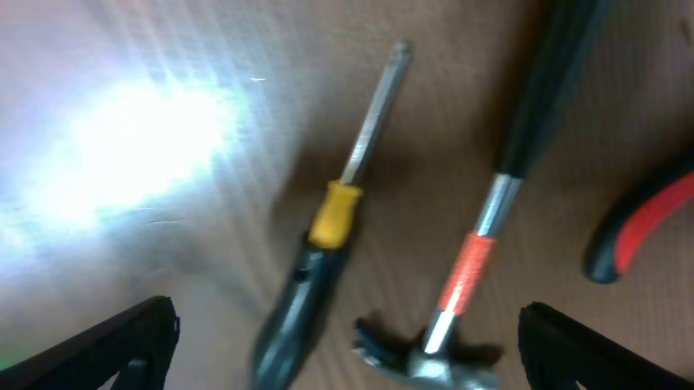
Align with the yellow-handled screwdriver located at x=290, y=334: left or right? That's left.
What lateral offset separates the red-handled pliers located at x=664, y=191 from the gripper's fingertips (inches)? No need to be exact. 5 inches right.
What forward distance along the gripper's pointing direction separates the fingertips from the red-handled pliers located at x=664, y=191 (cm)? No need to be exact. Still 5 centimetres.
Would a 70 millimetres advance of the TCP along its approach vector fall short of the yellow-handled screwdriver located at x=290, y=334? No.
